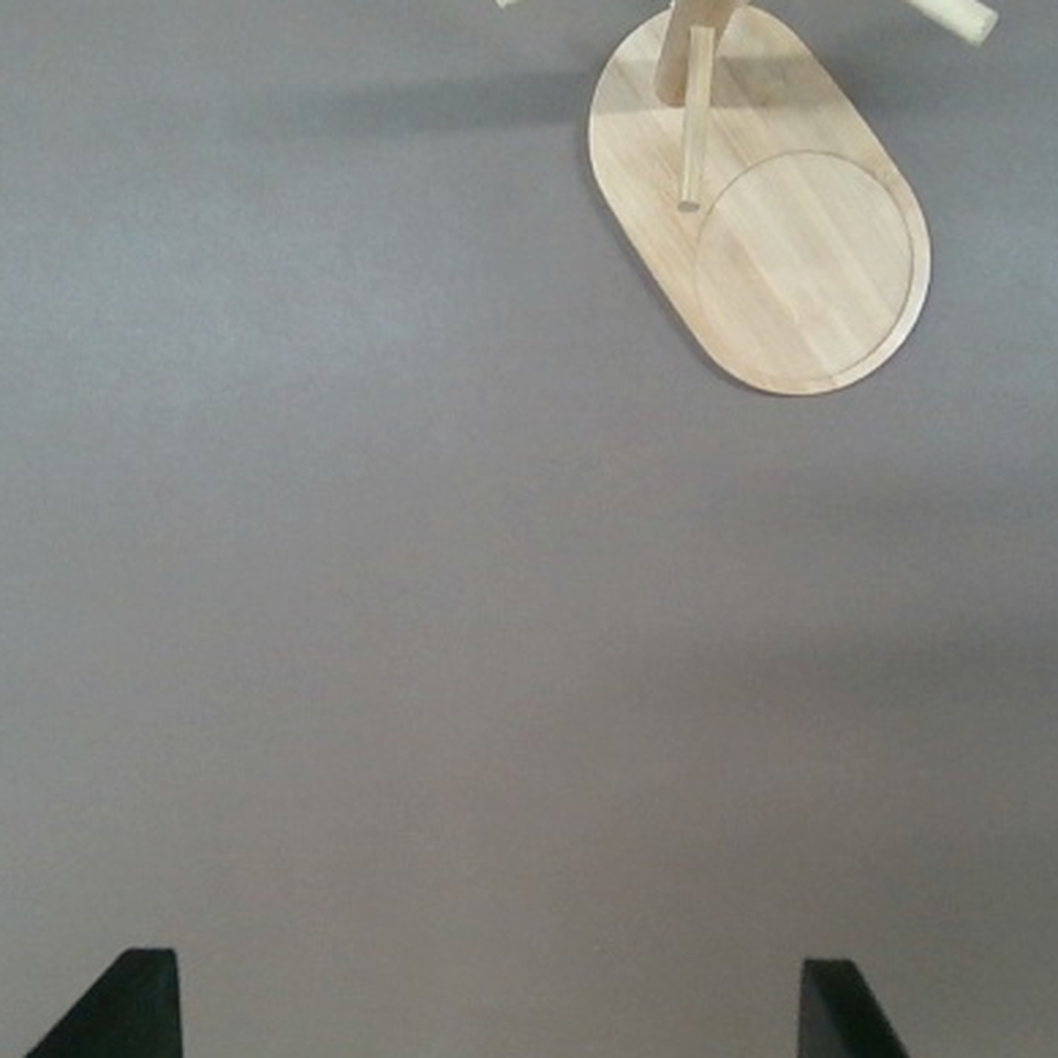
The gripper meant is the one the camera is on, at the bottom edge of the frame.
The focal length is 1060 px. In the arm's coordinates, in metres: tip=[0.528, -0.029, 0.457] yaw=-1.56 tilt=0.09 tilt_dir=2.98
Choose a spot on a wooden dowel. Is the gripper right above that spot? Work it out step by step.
Wooden dowel: pixel (697, 104)
Going straight down, the gripper lands at: (552, 581)
Error right in the image: about 0.066 m
Error up in the image: about 0.215 m
Image right, in the arm's axes = (cos(yaw), sin(yaw)) = (cos(-1.56), sin(-1.56)) = (0.011, -1.000)
Image up, in the arm's axes = (-sin(yaw), cos(yaw)) = (1.000, 0.011)
Move = error right * image right + error up * image up = 0.066 * (0.011, -1.000) + 0.215 * (1.000, 0.011) = (0.216, -0.064) m
Goal = tip + move = (0.528, -0.029) + (0.216, -0.064) = (0.744, -0.093) m
Length of the move = sqrt(0.216^2 + (-0.064)^2) = 0.225 m
Lined up (within 0.02 m)? 0.225 >= 0.02, so no
